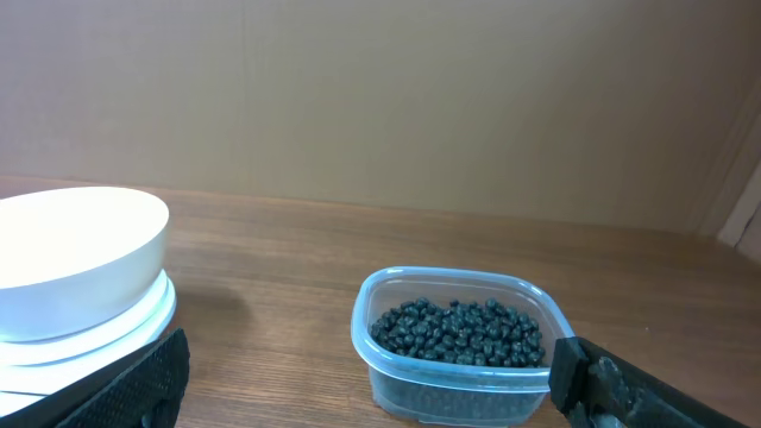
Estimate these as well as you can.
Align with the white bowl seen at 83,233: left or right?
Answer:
left
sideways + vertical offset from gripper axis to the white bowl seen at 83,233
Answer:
left 29.0 centimeters and down 10.3 centimeters
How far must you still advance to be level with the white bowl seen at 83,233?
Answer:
26.0 centimeters
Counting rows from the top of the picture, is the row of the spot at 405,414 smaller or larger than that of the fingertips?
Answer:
larger
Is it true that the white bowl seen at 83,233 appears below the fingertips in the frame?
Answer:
no
